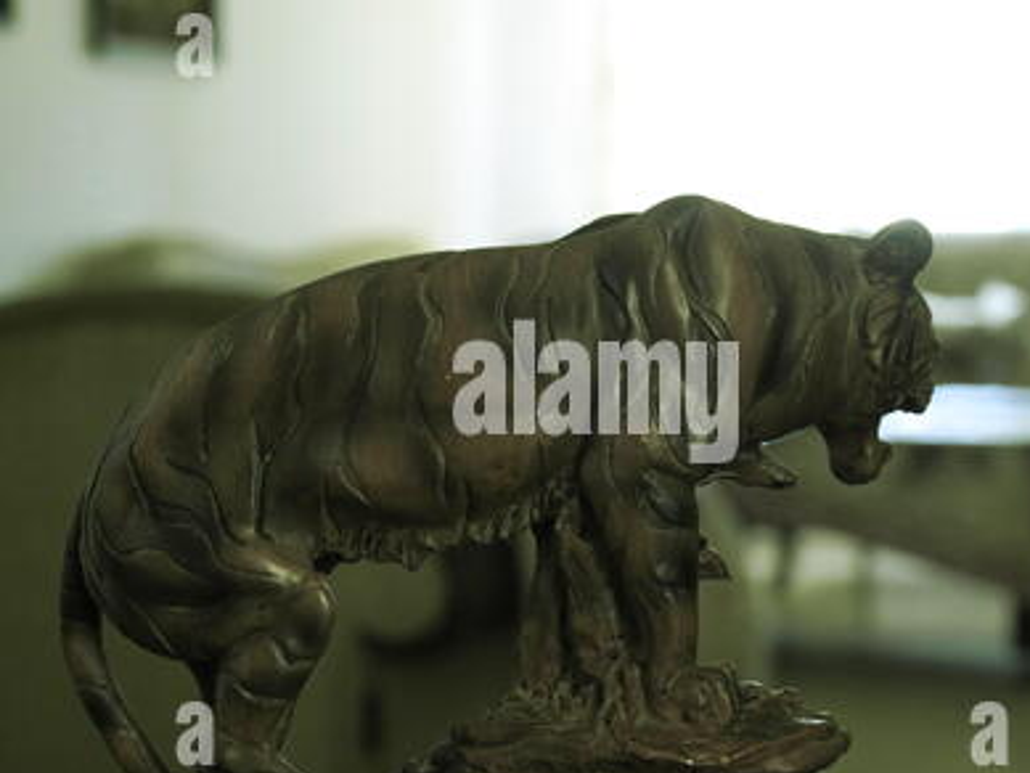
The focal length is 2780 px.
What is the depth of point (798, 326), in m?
1.144
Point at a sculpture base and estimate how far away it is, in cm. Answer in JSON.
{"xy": [628, 753], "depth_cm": 114.3}
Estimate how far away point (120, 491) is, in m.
1.137
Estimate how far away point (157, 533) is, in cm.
112.9
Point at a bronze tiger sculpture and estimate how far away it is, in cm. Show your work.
Position in the image: (411, 483)
Edges: (62, 618), (928, 332)
Span in pixels = √((928 − 62)² + (618 − 332)²) = 912 px
True span ≈ 37.3 cm
Depth = focal length × true span ÷ span in pixels = 2780 × 37.3 ÷ 912 = 113.7 cm
